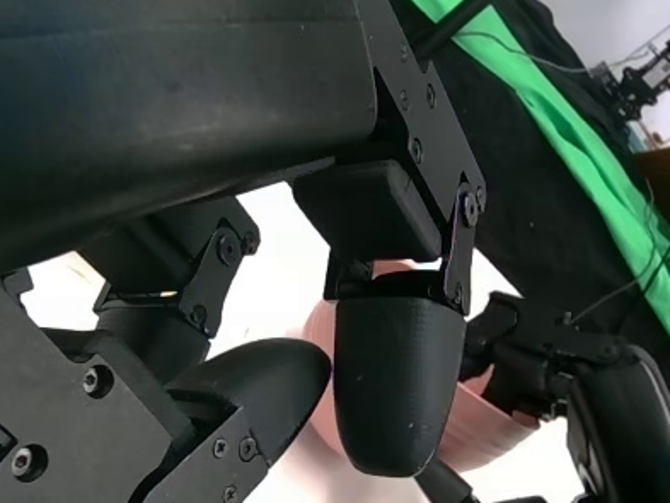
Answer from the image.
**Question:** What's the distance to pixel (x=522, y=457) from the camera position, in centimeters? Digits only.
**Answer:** 50.0

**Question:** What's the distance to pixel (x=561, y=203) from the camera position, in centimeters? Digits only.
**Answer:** 92.4

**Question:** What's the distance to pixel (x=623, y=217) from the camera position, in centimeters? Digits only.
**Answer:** 94.2

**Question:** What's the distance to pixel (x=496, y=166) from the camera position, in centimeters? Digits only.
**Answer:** 90.8

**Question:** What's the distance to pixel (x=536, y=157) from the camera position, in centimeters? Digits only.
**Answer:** 90.2

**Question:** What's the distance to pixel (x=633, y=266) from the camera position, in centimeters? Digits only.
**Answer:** 95.3

